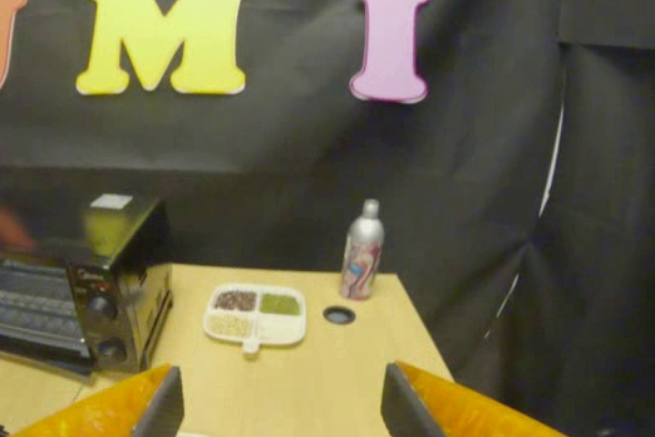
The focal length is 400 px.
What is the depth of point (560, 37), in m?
0.711
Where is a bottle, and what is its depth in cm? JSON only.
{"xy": [365, 236], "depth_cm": 66.2}
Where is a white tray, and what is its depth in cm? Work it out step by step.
Position in the image: (270, 328)
Endpoints: (202, 319), (305, 319)
Apparent span = 305 - 202 = 103 px
Actual span ≈ 16.5 cm
Distance = focal length · actual span / apparent span = 400 · 16.5 / 103 = 64.1 cm
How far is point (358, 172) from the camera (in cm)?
83.3
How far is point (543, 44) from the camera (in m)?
0.719
